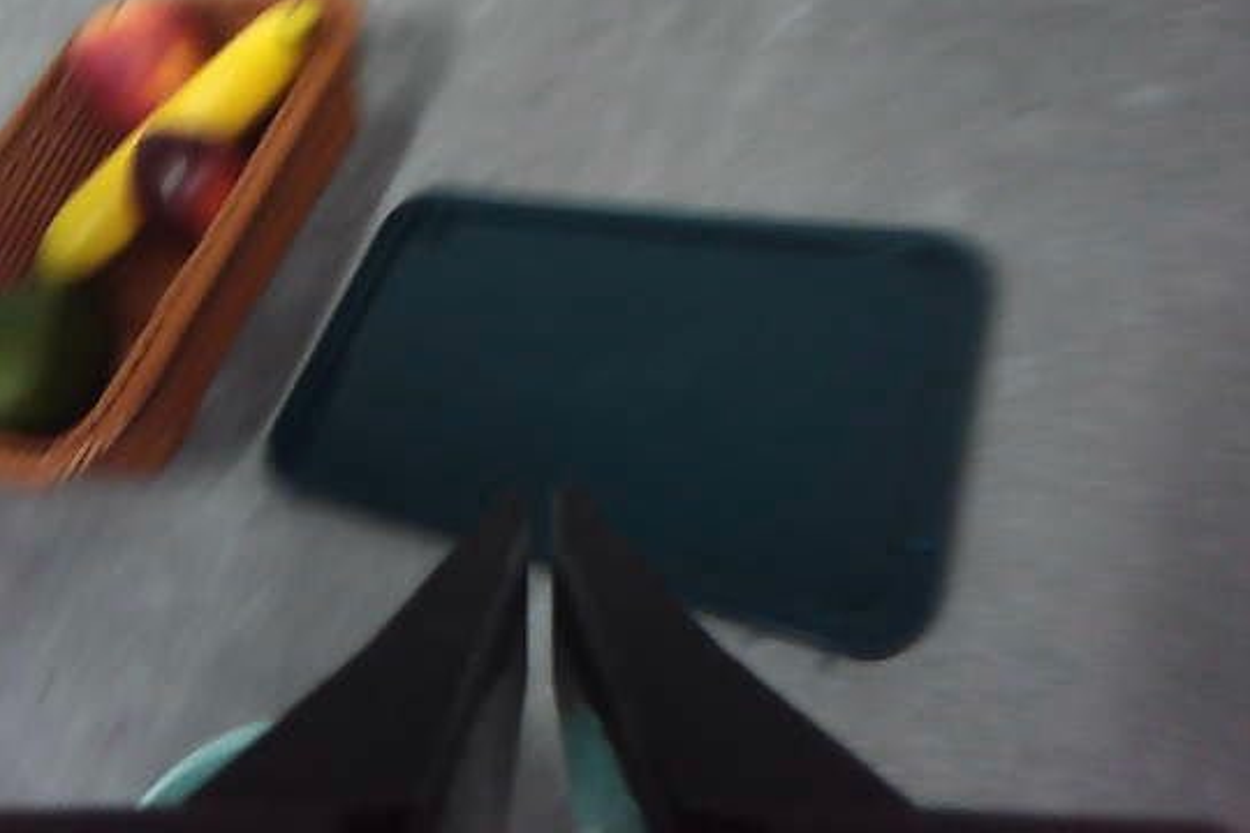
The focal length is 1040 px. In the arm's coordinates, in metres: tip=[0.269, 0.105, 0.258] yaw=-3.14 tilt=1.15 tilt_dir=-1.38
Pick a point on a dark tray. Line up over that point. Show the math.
Dark tray: pixel (653, 396)
Spot straight below the gripper: below the image
Error right in the image ≈ -0.037 m
Error up in the image ≈ 0.173 m
Image right, in the arm's axes = (cos(yaw), sin(yaw)) = (cos(-3.14), sin(-3.14)) = (-1.000, -0.002)
Image up, in the arm's axes = (-sin(yaw), cos(yaw)) = (0.002, -1.000)
Move = error right × image right + error up × image up = -0.037 × (-1.000, -0.002) + 0.173 × (0.002, -1.000) = (0.037, -0.173) m
Target = tip + move = (0.269, 0.105) + (0.037, -0.173) = (0.306, -0.068) m
Distance to move = √(0.037² + (-0.173)²) = 0.177 m
Already lined up (within 0.02 m)? 0.177 ≥ 0.02, so no
